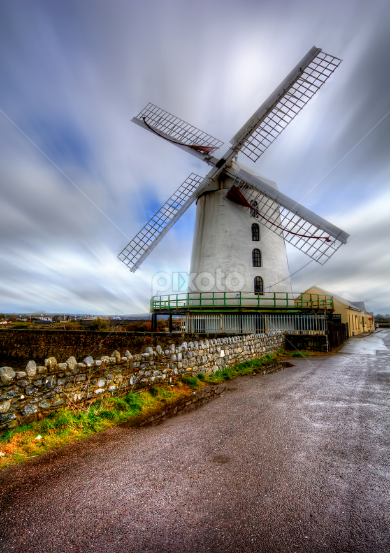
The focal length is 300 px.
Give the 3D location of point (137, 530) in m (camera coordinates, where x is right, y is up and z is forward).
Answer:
(-0.49, -2.20, 2.59)

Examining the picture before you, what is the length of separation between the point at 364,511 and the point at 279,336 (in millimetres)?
12667

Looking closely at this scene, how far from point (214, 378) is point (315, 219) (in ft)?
38.3

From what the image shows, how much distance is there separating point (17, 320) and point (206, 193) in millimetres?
68371

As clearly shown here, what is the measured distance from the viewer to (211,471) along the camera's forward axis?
11.7 ft

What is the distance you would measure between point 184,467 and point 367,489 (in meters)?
2.02

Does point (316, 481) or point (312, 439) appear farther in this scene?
point (312, 439)

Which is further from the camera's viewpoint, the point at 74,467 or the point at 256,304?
the point at 256,304

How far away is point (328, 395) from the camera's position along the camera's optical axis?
7017 mm

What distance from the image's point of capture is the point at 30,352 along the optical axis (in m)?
21.6

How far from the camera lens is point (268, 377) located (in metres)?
9.40

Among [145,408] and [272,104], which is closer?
[145,408]

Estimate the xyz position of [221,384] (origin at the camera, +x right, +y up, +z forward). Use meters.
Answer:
(0.75, -3.05, 8.42)

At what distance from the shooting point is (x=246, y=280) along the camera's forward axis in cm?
1772

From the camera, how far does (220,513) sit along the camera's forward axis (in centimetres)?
277

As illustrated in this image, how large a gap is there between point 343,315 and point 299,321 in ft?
68.6

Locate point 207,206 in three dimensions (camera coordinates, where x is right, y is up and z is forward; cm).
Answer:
(82, 463, 1964)

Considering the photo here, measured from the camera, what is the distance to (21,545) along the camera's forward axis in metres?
2.42

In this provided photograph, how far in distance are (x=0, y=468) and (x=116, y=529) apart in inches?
78.7

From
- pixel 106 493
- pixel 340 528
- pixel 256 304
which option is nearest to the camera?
pixel 340 528

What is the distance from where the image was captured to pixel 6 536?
2.53 metres

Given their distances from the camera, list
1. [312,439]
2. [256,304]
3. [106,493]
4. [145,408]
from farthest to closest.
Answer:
[256,304], [145,408], [312,439], [106,493]

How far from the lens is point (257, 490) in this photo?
124 inches
